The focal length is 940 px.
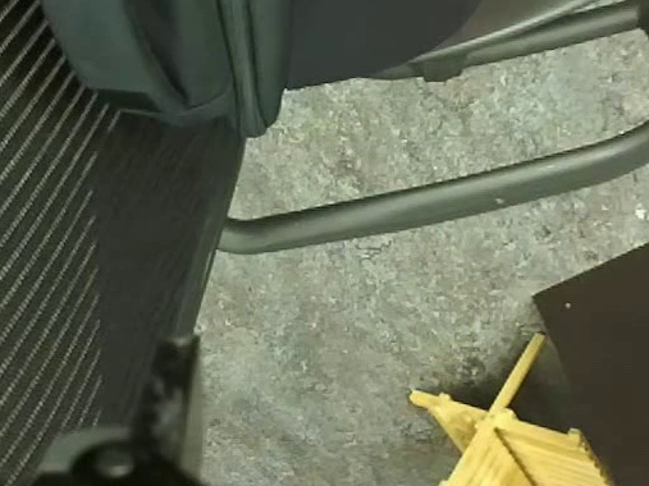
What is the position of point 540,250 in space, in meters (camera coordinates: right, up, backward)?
(0.369, -0.012, -1.638)

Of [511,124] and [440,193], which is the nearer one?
[440,193]

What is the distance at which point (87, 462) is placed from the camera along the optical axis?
0.113 meters

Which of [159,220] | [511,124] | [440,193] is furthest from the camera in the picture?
[511,124]

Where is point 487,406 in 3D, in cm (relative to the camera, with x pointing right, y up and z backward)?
(32.3, -32.7, -190.0)

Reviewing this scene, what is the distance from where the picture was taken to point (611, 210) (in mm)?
1597

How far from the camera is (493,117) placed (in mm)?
1440

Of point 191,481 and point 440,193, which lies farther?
point 440,193

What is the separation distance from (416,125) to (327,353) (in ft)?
1.743

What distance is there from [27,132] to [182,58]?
0.094 metres

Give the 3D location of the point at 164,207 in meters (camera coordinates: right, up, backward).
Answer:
(-0.094, 0.021, -0.543)

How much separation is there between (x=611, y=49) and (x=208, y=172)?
0.974 meters

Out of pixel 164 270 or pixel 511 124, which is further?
pixel 511 124

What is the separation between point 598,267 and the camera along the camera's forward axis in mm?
1672

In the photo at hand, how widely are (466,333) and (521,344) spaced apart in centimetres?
11.5

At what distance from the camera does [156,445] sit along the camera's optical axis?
12.1 centimetres

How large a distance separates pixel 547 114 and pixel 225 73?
1.145 metres

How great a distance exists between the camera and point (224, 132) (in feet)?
1.950

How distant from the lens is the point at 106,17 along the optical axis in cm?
31.1

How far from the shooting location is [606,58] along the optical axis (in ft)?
4.586

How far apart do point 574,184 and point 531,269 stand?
1.022 meters

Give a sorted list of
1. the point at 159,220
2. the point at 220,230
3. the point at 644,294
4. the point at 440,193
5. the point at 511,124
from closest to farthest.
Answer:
the point at 159,220, the point at 220,230, the point at 440,193, the point at 511,124, the point at 644,294

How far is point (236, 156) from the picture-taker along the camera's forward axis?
607mm
